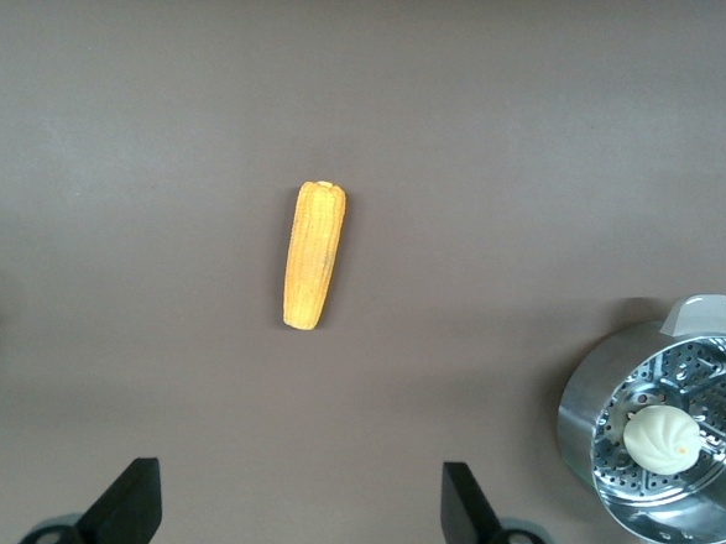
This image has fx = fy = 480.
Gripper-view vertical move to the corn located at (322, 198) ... up
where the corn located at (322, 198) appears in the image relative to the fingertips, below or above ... above
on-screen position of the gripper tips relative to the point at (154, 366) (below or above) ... below
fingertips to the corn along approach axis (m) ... 0.33
